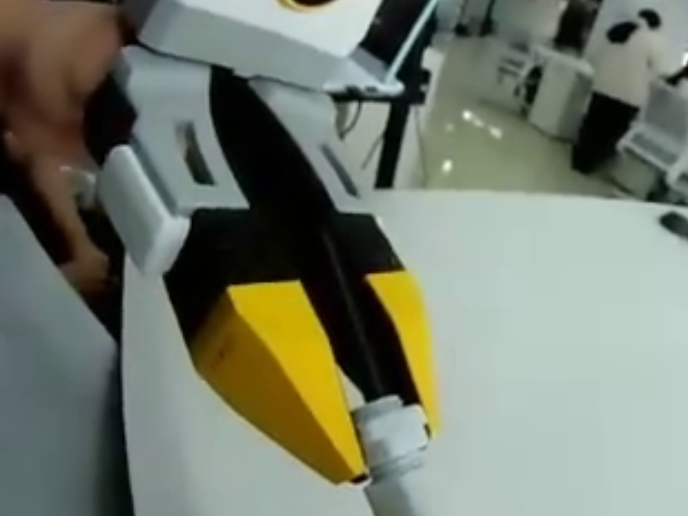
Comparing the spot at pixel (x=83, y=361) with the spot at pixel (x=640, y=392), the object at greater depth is the spot at pixel (x=640, y=392).
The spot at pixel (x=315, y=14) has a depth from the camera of 0.14 meters.
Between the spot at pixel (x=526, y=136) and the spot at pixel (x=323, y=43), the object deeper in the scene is the spot at pixel (x=526, y=136).
